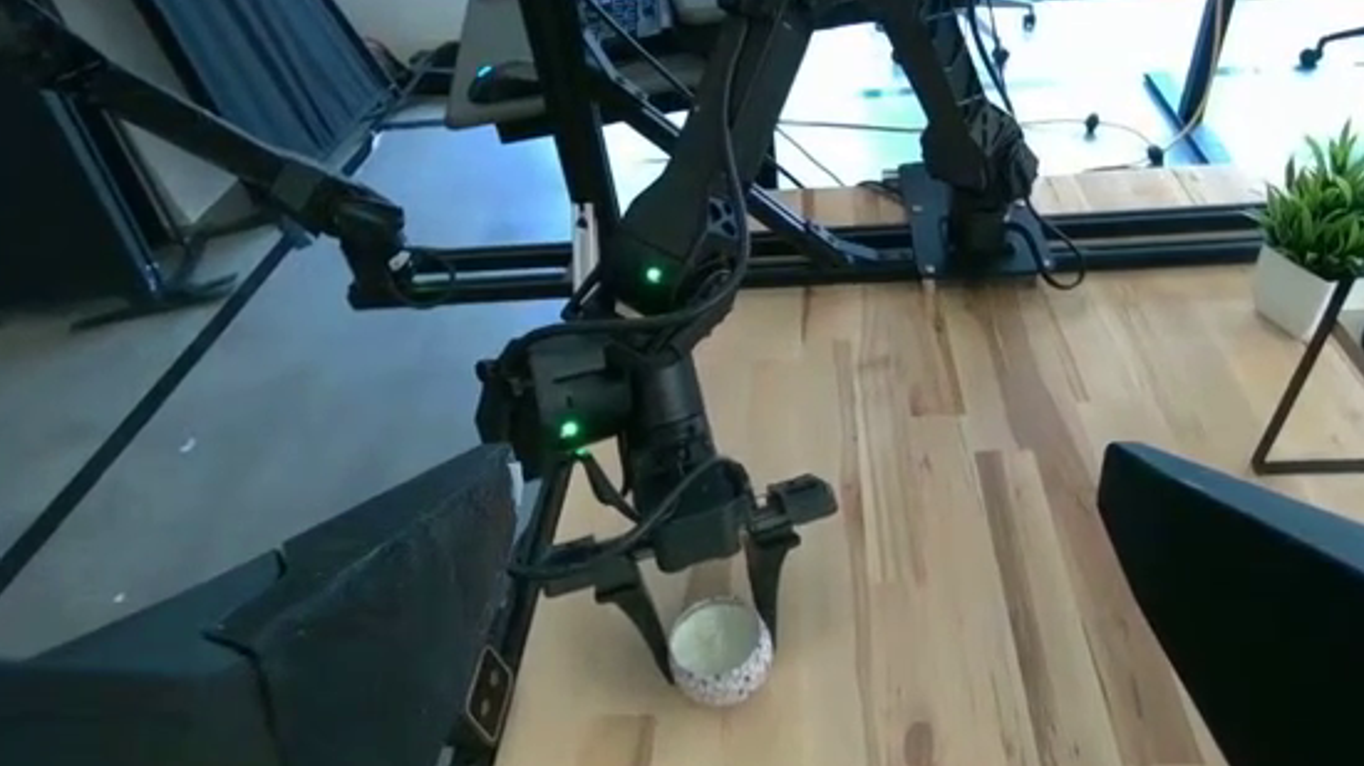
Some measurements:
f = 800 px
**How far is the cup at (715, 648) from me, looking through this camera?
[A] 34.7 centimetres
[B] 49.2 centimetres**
B

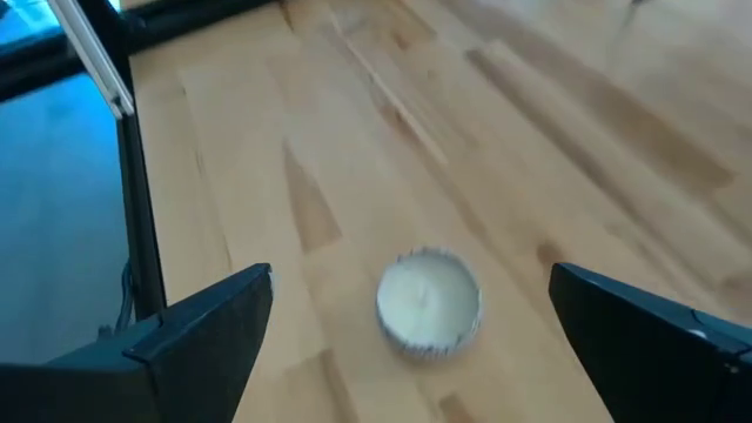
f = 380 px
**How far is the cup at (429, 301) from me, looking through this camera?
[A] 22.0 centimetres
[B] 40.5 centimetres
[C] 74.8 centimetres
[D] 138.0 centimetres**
A

